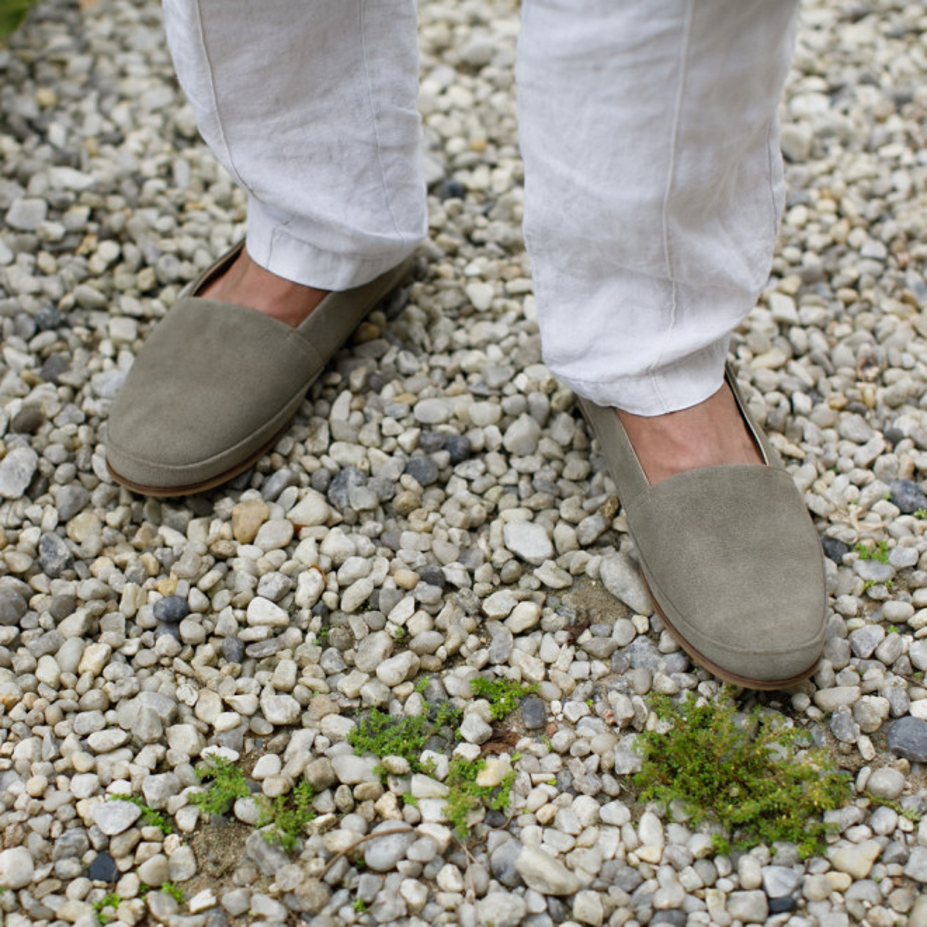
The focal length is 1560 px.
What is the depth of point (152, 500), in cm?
92.2
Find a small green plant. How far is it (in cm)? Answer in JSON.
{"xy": [739, 774], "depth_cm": 78.5}
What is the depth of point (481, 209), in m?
1.108
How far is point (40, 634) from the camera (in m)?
0.867
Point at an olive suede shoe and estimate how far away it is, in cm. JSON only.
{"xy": [726, 559], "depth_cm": 83.0}
